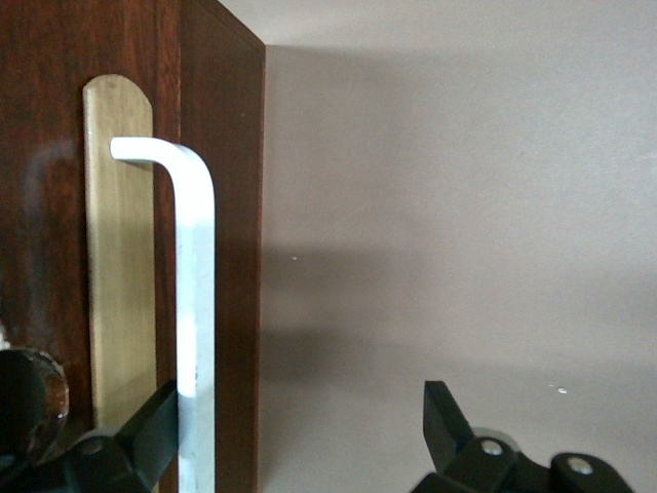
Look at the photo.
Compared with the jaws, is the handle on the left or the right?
left
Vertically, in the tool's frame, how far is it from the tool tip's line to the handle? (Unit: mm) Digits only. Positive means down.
-92
